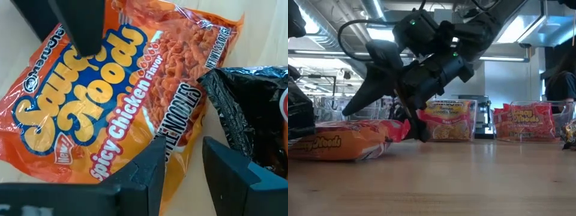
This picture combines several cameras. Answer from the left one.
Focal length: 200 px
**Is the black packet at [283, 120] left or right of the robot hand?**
Right.

